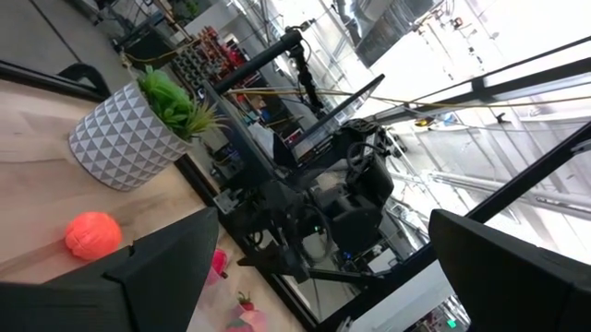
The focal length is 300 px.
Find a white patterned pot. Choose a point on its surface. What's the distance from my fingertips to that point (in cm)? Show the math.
Where the fingertips would meet: pixel (325, 222), depth ≈ 11.0 cm
White patterned pot: pixel (119, 139), depth ≈ 49.6 cm
Ahead = object depth - fingertip depth = 49.6 - 11.0 = 38.6 cm
Right of the fingertips ≈ -30.8 cm
Down from the fingertips ≈ -6.9 cm
Distance = sqrt(ahead^2 + right^2 + down^2) = sqrt(38.6^2 + (-30.8)^2 + (-6.9)^2) = 49.9 cm
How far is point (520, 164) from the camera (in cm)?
363.8
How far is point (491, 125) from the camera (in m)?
3.842
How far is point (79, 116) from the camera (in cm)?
60.3
